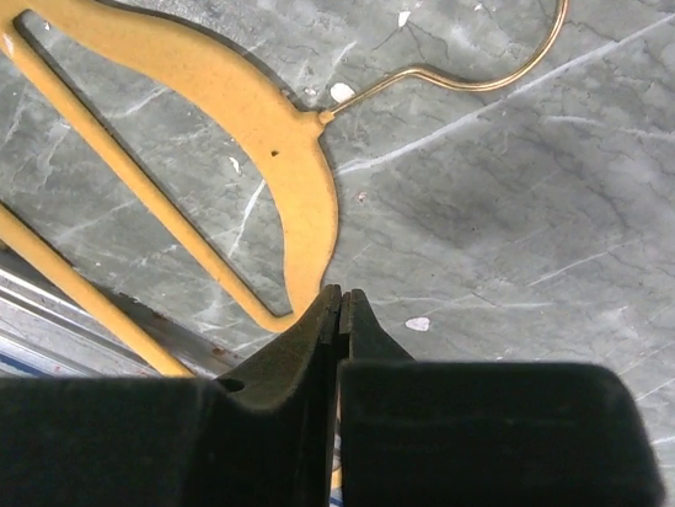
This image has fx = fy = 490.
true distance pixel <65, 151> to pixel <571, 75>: 17.2 centimeters.
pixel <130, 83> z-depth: 15.6 centimeters.
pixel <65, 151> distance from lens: 17.6 centimeters.
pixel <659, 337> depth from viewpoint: 20.3 centimeters.
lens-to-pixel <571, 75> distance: 13.9 centimeters.
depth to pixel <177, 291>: 21.4 centimeters.
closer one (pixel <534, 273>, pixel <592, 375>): Pixel <592, 375>.
